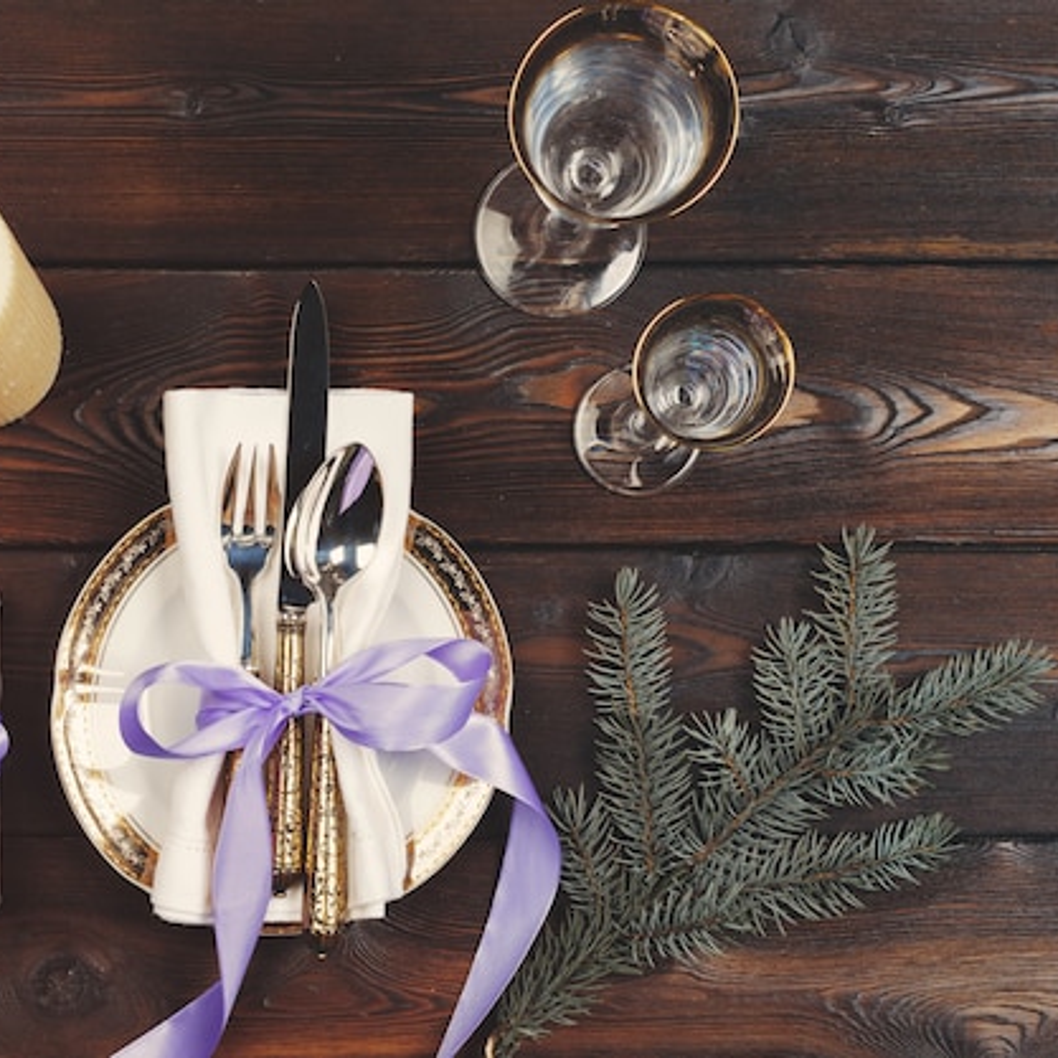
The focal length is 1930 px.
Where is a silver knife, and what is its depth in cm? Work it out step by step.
Location: (293, 592)
Endpoints: (282, 891), (313, 282)
Span in the image = √((313 − 282)² + (891 − 282)²) = 610 px
True span ≈ 22.5 cm
Depth = focal length × true span / span in the image = 1930 × 22.5 / 610 = 71.2 cm
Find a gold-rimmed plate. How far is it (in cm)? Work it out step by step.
Location: (158, 635)
Endpoints: (52, 706), (508, 681)
Span in the image = √((508 − 52)² + (706 − 681)²) = 457 px
True span ≈ 17.2 cm
Depth = focal length × true span / span in the image = 1930 × 17.2 / 457 = 72.6 cm
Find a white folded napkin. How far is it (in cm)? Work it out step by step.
Location: (222, 617)
Endpoints: (277, 394), (277, 922)
Span in the image = 922 − 394 = 528 px
True span ≈ 19.3 cm
Depth = focal length × true span / span in the image = 1930 × 19.3 / 528 = 70.5 cm
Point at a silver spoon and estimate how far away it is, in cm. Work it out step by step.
Location: (326, 572)
Endpoints: (320, 942), (341, 450)
Span in the image = √((341 − 320)² + (942 − 450)²) = 492 px
True span ≈ 17.8 cm
Depth = focal length × true span / span in the image = 1930 × 17.8 / 492 = 69.8 cm
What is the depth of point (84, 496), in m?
0.761
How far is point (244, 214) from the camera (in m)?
0.764
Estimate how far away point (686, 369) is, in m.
0.735
